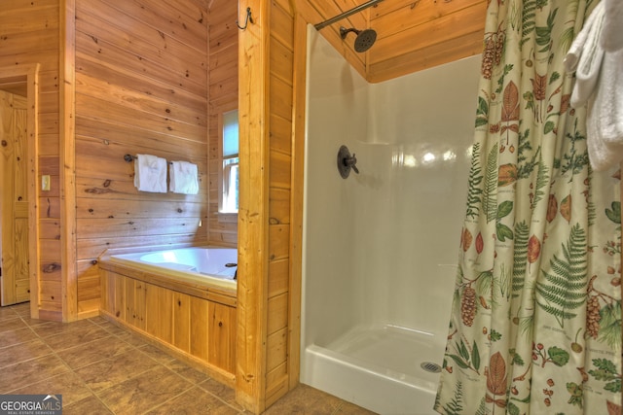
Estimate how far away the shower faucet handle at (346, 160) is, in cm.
168.8
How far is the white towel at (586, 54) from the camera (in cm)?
63.9
